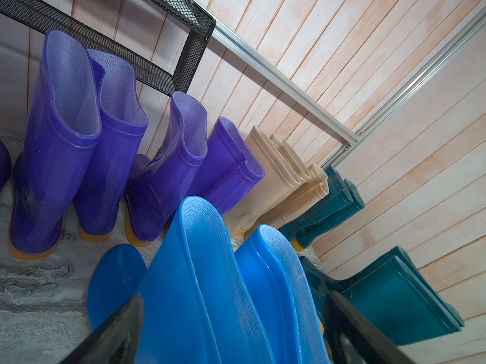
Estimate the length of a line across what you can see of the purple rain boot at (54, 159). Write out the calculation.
Physical size ≈ 28.8 cm
Opposite edges: (31, 259), (82, 45)
Apparent size = sqrt((82 - 31)^2 + (259 - 45)^2) = 220 px
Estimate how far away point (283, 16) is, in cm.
46.8
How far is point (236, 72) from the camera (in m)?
0.520
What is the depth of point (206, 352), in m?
0.118
